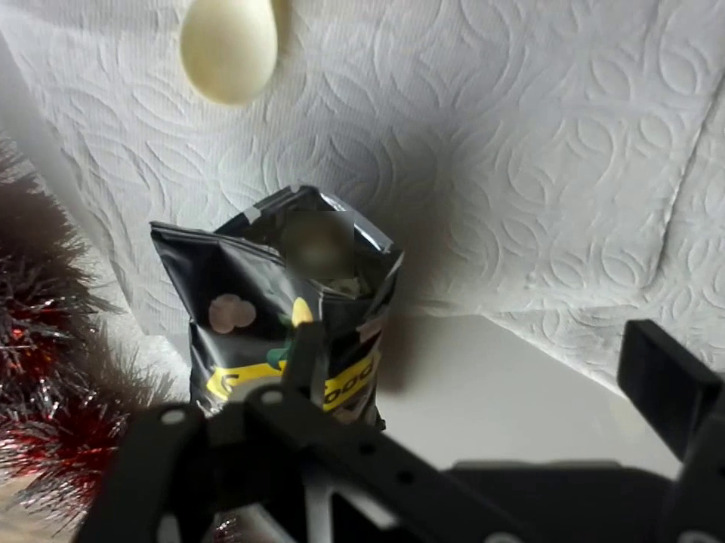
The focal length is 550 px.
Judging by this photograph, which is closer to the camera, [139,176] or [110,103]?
[110,103]

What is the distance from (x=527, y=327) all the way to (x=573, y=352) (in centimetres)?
3.8

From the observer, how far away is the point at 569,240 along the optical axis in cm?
27.8

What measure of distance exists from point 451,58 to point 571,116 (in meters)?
0.059

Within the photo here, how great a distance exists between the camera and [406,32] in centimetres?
21.2

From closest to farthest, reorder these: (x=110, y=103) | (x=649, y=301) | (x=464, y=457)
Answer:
(x=110, y=103) < (x=649, y=301) < (x=464, y=457)

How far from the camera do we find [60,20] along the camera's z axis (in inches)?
8.17

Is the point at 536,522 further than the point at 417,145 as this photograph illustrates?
No

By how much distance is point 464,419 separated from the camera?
37.5cm

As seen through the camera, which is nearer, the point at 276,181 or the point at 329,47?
the point at 329,47

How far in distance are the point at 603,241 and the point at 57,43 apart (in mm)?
256

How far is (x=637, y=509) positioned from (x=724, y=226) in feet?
0.805

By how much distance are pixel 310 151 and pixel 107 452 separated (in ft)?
0.766

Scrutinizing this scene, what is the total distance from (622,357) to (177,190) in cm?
19.7

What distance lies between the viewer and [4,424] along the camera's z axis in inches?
11.69

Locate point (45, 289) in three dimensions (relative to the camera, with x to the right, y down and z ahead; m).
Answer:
(-0.158, 0.009, 0.280)

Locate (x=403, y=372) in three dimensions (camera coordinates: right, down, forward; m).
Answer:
(0.026, 0.062, 0.342)

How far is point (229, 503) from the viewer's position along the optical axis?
116 mm

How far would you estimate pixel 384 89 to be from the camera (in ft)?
0.741

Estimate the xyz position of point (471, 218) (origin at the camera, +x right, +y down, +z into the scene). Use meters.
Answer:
(0.053, -0.026, 0.270)

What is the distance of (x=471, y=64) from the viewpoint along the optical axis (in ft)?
0.720

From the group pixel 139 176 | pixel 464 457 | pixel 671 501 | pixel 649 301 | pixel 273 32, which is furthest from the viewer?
pixel 464 457

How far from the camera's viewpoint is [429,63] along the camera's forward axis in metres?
0.219
